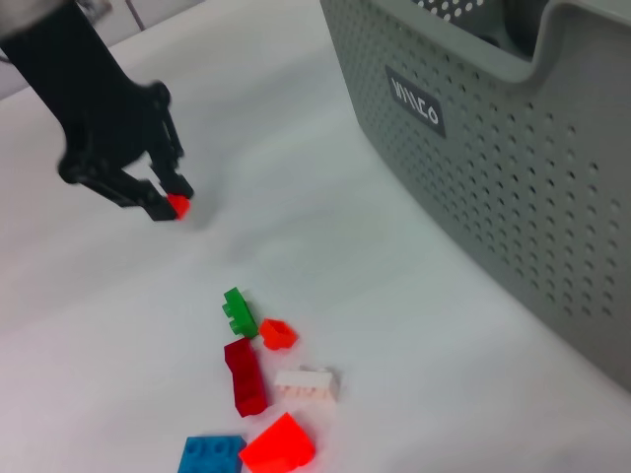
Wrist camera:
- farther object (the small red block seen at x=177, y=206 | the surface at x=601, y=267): The small red block seen at x=177, y=206
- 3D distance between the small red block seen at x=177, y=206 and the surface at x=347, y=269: 11.9 cm
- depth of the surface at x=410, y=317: 33.3 cm
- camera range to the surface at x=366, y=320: 34.1 cm
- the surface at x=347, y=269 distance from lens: 37.2 cm
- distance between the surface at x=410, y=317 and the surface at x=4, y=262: 34.8 cm
